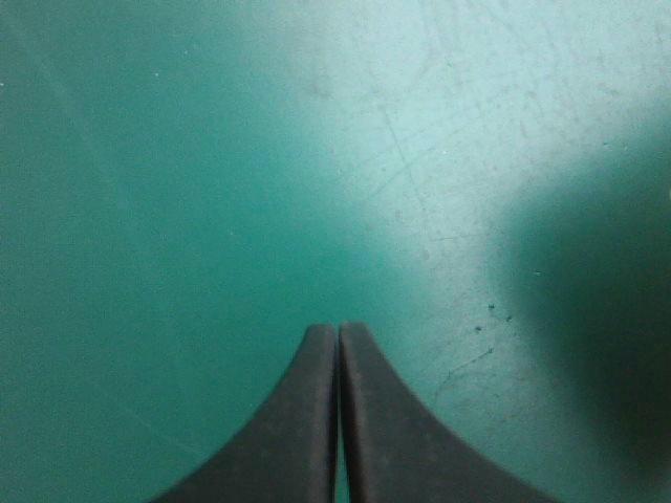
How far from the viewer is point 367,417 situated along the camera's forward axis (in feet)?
0.26

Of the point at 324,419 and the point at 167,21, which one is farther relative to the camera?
the point at 167,21

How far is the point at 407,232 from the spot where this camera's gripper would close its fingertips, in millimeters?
167

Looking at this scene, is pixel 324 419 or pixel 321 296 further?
pixel 321 296

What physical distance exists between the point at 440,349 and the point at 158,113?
202 mm

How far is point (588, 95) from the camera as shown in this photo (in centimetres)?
27.2

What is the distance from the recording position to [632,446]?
0.893ft

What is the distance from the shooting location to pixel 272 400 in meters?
0.08

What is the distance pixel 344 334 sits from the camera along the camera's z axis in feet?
0.35

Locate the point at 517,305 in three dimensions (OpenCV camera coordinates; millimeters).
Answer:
(99, 42, 276)

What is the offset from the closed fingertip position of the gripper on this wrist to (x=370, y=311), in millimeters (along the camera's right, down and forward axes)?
(20, 16, 163)

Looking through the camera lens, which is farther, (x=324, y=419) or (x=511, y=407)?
(x=511, y=407)

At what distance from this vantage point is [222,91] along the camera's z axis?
28.7 centimetres

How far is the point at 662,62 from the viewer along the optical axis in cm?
26.9

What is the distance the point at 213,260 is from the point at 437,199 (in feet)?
0.42

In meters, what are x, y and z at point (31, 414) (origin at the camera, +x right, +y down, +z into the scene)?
(-0.170, 0.108, 0.298)

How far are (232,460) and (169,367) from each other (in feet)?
0.79

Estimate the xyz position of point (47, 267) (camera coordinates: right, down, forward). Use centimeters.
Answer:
(-16.0, 2.4, 29.6)

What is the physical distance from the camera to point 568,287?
274 mm

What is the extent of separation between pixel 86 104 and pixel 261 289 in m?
0.14

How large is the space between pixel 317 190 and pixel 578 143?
13.9 cm

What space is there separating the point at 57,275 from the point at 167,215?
0.07 metres

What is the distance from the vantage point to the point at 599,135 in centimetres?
27.2

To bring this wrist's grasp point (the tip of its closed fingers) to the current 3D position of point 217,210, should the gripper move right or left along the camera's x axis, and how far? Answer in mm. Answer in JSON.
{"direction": "left", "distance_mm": 65}

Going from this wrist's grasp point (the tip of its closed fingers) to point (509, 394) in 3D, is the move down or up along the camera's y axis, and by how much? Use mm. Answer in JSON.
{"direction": "down", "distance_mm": 58}
